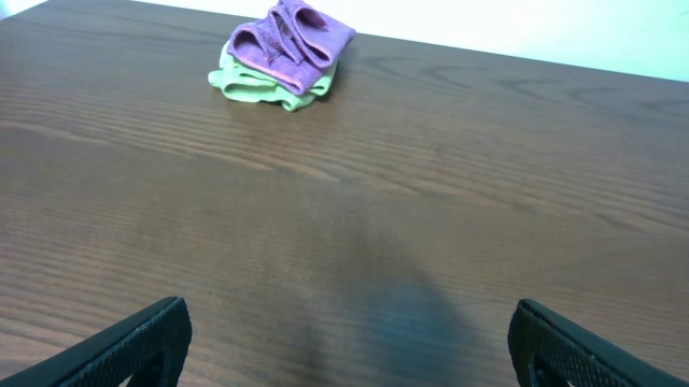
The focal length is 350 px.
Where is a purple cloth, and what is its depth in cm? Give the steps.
Position in the image: (297, 36)
Endpoints: (255, 21), (330, 65)
Size in the image = sqrt((330 - 255)**2 + (65 - 21)**2) = 87 px
Actual size ~ 8.5 cm
Distance from the camera = focal length * actual size / size in the image = 350 * 8.5 / 87 = 34.2 cm
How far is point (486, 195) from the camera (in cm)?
32.7
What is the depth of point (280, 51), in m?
0.364
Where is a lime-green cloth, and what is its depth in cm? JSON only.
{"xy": [248, 86], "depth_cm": 37.8}
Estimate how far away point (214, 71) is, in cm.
39.5
